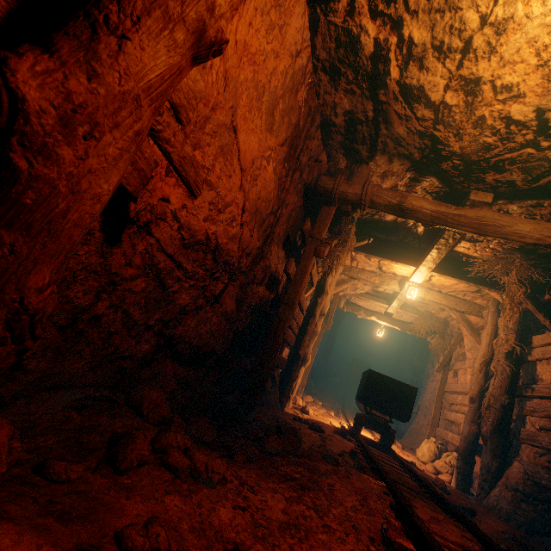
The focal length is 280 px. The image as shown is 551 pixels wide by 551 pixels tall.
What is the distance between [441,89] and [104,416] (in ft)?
14.8

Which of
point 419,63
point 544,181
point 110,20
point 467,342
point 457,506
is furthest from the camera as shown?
point 467,342

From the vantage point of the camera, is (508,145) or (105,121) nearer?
(105,121)

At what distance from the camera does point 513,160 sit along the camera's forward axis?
351 centimetres

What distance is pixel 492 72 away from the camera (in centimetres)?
284

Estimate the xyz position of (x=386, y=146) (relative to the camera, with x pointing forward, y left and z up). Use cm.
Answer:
(433, -174, 202)

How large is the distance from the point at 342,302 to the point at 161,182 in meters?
9.19

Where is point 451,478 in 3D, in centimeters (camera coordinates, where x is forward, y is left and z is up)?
(625, -399, -460)

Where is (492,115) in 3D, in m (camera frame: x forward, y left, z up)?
(3.17, -2.49, 1.84)

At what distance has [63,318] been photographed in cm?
171

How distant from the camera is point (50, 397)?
5.72 feet

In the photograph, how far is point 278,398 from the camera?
19.9 feet

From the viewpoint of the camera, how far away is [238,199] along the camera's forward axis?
2.82 metres

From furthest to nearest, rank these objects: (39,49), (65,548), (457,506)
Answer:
(457,506) > (65,548) > (39,49)

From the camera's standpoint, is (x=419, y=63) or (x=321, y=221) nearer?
(x=419, y=63)

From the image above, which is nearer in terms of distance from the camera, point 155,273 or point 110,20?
point 110,20

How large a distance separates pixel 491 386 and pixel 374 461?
5415 millimetres

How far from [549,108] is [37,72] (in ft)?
14.2

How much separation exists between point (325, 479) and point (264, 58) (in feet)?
13.5

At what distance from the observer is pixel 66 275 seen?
1621mm

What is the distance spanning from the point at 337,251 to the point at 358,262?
119 inches

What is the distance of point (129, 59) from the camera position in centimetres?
82

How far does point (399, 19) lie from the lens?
2844mm
